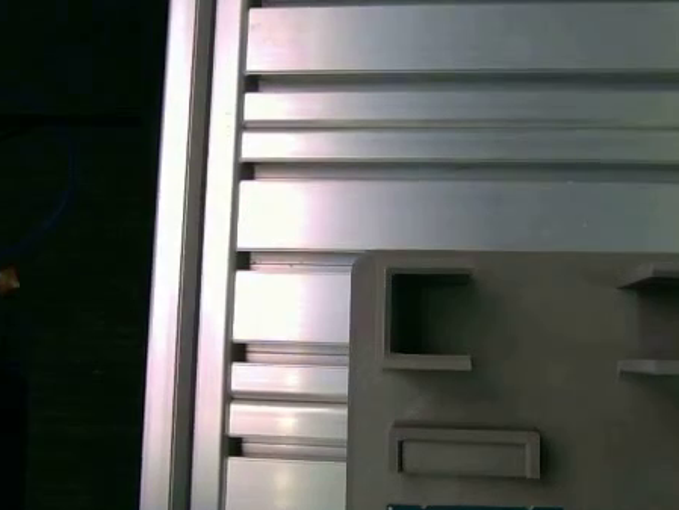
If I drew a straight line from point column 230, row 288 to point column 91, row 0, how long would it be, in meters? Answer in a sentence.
The distance of point column 230, row 288 from point column 91, row 0 is about 1.143 m.

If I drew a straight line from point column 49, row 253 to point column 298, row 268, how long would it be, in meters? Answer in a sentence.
The distance of point column 49, row 253 from point column 298, row 268 is about 1.009 m.

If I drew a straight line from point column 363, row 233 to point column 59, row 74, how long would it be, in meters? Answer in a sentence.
The distance of point column 363, row 233 from point column 59, row 74 is about 1.121 m.

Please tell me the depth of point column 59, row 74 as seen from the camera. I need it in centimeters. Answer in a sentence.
Relative to the camera, point column 59, row 74 sits at a depth of 118.3 cm.

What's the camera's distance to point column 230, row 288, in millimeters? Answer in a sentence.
The distance from the camera to point column 230, row 288 is 259 mm.

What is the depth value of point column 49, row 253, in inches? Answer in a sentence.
The camera is separated from point column 49, row 253 by 44.4 in.

